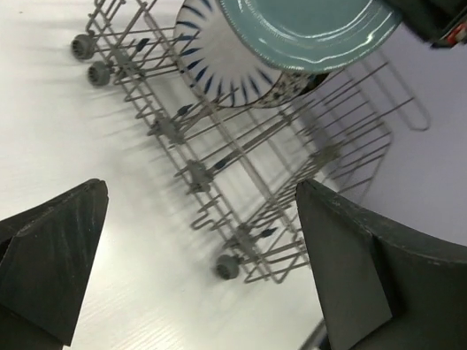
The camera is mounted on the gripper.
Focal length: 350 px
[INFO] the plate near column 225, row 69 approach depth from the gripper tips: 14.2 in
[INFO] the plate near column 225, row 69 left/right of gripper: right
